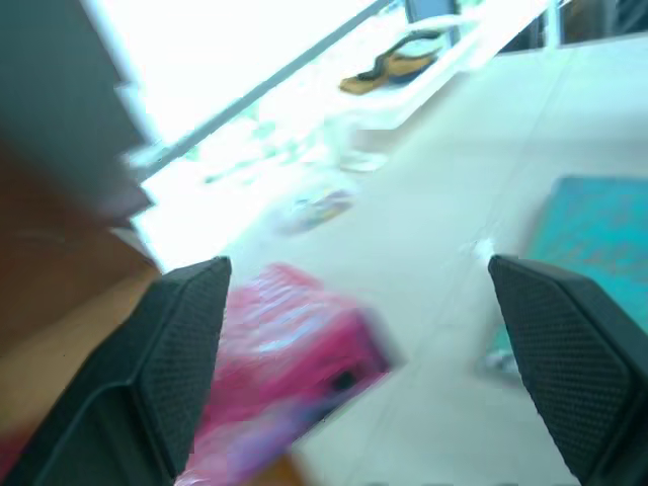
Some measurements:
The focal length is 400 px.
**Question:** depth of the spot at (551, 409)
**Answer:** 7.7 cm

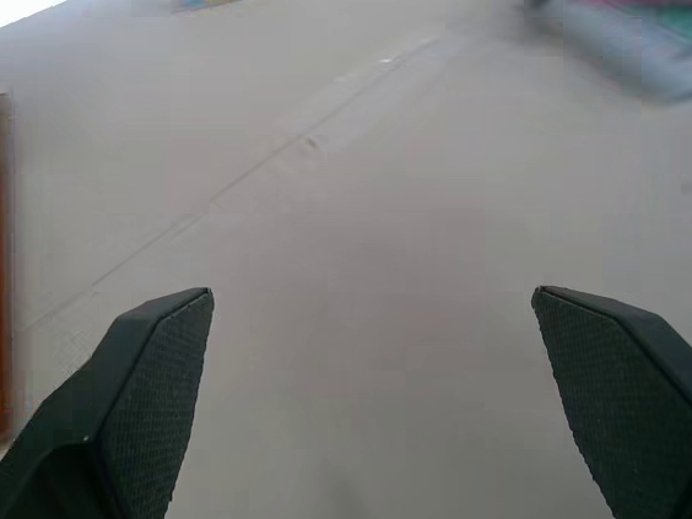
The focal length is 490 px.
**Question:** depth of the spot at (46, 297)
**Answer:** 23.3 cm

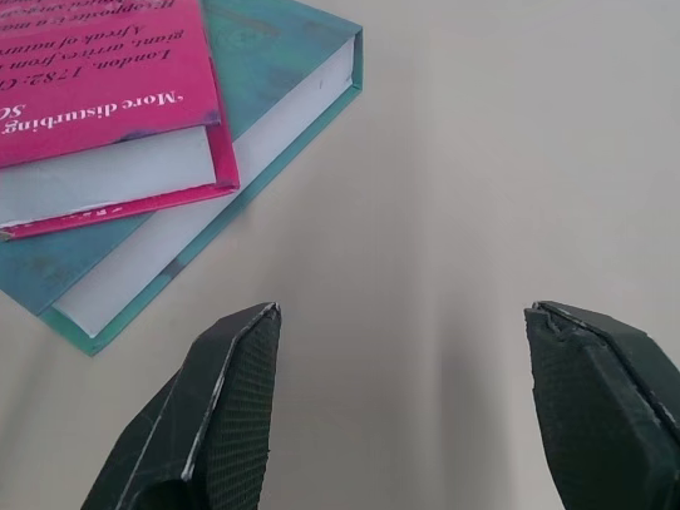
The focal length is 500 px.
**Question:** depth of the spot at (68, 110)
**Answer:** 14.9 cm

